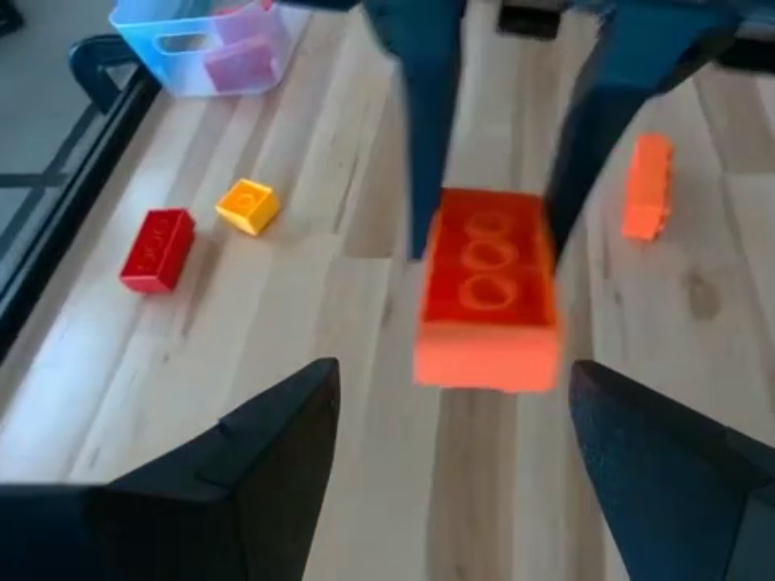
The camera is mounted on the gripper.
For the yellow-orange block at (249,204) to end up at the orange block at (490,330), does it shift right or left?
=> right
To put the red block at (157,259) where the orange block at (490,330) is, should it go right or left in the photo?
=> right
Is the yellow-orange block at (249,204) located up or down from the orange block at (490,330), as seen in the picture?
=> up
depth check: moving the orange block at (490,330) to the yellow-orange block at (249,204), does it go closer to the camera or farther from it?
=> farther
